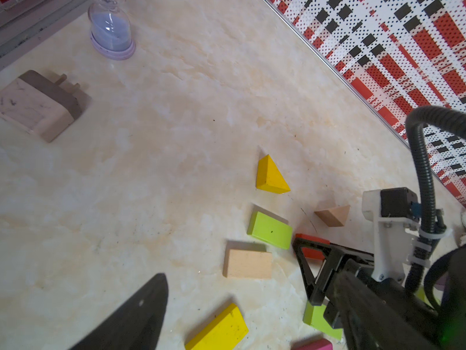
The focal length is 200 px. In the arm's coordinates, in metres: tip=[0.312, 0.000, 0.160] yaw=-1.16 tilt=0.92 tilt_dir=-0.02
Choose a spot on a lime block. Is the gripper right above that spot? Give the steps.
Lime block: pixel (269, 229)
Going straight down, the gripper lands at: (187, 263)
Offset right in the picture ≈ 0.098 m
Offset up in the picture ≈ 0.036 m
Picture right, in the arm's axes = (cos(yaw), sin(yaw)) = (cos(-1.16), sin(-1.16)) = (0.399, -0.917)
Picture up, in the arm's axes = (-sin(yaw), cos(yaw)) = (0.917, 0.399)
Move = offset right × picture right + offset up × picture up = 0.098 × (0.399, -0.917) + 0.036 × (0.917, 0.399) = (0.072, -0.076) m
New position = tip + move = (0.312, 0.000) + (0.072, -0.076) = (0.384, -0.076) m
Distance to move = √(0.072² + (-0.076)²) = 0.105 m
Lined up (within 0.02 m)? 0.105 ≥ 0.02, so no
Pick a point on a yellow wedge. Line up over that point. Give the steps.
Yellow wedge: pixel (271, 177)
Going straight down, the gripper lands at: (187, 263)
Offset right in the picture ≈ 0.090 m
Offset up in the picture ≈ 0.097 m
Picture right, in the arm's axes = (cos(yaw), sin(yaw)) = (cos(-1.16), sin(-1.16)) = (0.399, -0.917)
Picture up, in the arm's axes = (-sin(yaw), cos(yaw)) = (0.917, 0.399)
Move = offset right × picture right + offset up × picture up = 0.090 × (0.399, -0.917) + 0.097 × (0.917, 0.399) = (0.125, -0.044) m
New position = tip + move = (0.312, 0.000) + (0.125, -0.044) = (0.437, -0.044) m
Distance to move = √(0.125² + (-0.044)²) = 0.133 m
Lined up before the move (within 0.02 m)? 0.133 ≥ 0.02, so no
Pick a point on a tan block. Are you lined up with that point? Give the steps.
Tan block: pixel (248, 264)
Going straight down, the gripper lands at: (187, 263)
Offset right in the picture ≈ 0.067 m
Offset up in the picture ≈ -0.002 m
Picture right, in the arm's axes = (cos(yaw), sin(yaw)) = (cos(-1.16), sin(-1.16)) = (0.399, -0.917)
Picture up, in the arm's axes = (-sin(yaw), cos(yaw)) = (0.917, 0.399)
Move = offset right × picture right + offset up × picture up = 0.067 × (0.399, -0.917) + (-0.002) × (0.917, 0.399) = (0.025, -0.062) m
New position = tip + move = (0.312, 0.000) + (0.025, -0.062) = (0.337, -0.062) m
Distance to move = √(0.025² + (-0.062)²) = 0.067 m
Lined up (within 0.02 m)? 0.067 ≥ 0.02, so no
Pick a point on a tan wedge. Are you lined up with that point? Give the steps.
Tan wedge: pixel (333, 215)
Going straight down, the gripper lands at: (187, 263)
Offset right in the picture ≈ 0.204 m
Offset up in the picture ≈ 0.058 m
Picture right, in the arm's axes = (cos(yaw), sin(yaw)) = (cos(-1.16), sin(-1.16)) = (0.399, -0.917)
Picture up, in the arm's axes = (-sin(yaw), cos(yaw)) = (0.917, 0.399)
Move = offset right × picture right + offset up × picture up = 0.204 × (0.399, -0.917) + 0.058 × (0.917, 0.399) = (0.135, -0.164) m
New position = tip + move = (0.312, 0.000) + (0.135, -0.164) = (0.447, -0.164) m
Distance to move = √(0.135² + (-0.164)²) = 0.212 m
Lined up (within 0.02 m)? 0.212 ≥ 0.02, so no
